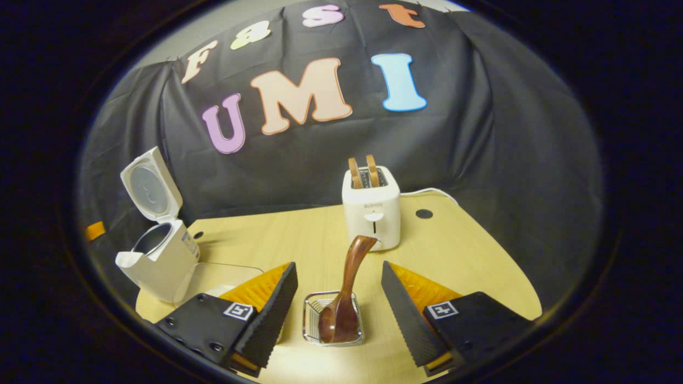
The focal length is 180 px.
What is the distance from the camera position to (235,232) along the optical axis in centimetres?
53.4

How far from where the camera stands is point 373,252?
39.1cm

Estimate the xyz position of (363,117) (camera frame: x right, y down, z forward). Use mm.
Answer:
(82, -314, 599)

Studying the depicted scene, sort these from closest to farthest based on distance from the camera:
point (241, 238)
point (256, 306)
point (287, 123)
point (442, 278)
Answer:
point (256, 306) → point (442, 278) → point (241, 238) → point (287, 123)

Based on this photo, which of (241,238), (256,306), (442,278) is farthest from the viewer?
(241,238)

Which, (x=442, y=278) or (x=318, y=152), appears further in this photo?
(x=318, y=152)

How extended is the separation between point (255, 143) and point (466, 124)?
88.2 centimetres

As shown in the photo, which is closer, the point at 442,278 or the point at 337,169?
the point at 442,278

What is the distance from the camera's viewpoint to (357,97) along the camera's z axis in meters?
0.569

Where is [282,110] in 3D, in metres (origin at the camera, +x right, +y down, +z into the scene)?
(-0.232, -0.366, 0.593)

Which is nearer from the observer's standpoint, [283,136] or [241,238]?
[241,238]

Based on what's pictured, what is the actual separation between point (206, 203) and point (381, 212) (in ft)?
3.043

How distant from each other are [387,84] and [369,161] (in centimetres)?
41.0

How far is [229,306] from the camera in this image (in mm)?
60

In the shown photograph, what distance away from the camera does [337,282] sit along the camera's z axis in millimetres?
320

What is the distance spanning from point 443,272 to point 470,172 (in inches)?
22.22

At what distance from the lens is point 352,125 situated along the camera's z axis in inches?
24.25

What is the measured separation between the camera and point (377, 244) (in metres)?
0.370

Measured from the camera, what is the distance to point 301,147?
66.1 centimetres

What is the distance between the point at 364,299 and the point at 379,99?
27.23 inches

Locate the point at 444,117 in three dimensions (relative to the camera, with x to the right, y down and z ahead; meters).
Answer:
(0.395, -0.327, 0.535)

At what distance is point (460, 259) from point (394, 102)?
0.612 meters

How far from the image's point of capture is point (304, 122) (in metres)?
0.617
